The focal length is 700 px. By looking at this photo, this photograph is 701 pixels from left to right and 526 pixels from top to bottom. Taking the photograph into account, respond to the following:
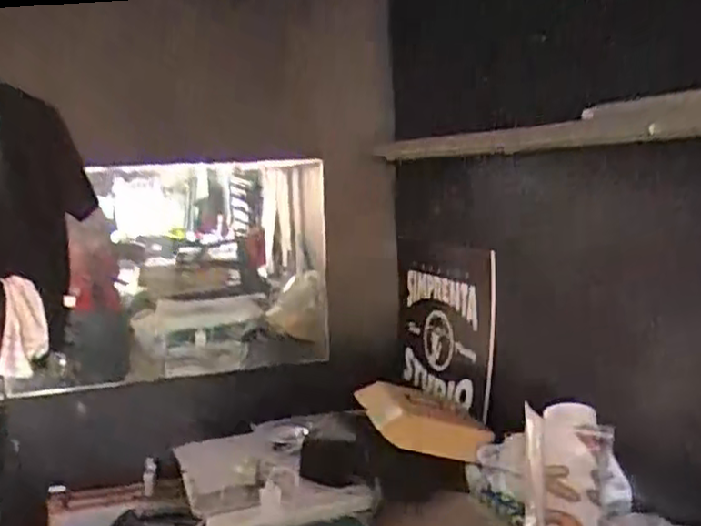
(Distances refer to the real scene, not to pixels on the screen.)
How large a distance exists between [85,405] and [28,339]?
0.835 feet

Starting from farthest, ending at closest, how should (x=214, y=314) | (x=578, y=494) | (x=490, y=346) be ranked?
(x=214, y=314) → (x=490, y=346) → (x=578, y=494)

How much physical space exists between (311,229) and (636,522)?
1846 mm

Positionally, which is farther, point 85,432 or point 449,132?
point 85,432

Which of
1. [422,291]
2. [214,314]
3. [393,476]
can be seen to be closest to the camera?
[393,476]

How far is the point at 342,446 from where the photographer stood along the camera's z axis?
152.1 cm

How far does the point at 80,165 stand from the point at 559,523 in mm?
1408

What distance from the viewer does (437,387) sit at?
5.975 feet

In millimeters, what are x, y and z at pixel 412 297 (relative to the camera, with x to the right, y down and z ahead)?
(171, 94, 1935)

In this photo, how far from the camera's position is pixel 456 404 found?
177.4 centimetres

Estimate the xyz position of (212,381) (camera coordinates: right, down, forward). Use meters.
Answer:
(-0.401, 0.345, 2.010)

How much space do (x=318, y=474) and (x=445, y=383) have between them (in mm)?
438

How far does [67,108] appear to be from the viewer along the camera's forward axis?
6.159 feet

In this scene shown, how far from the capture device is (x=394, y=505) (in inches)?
55.14

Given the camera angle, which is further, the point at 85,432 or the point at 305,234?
the point at 305,234

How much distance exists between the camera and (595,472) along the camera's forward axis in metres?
1.187

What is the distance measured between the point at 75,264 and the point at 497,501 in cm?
121.5

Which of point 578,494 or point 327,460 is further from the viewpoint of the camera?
point 327,460

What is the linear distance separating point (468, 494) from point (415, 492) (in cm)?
11.1

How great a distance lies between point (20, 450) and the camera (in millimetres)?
1833

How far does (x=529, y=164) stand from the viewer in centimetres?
123.0

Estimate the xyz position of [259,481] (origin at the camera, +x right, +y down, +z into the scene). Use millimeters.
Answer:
(-189, 455, 1444)

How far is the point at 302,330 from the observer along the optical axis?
8.006ft
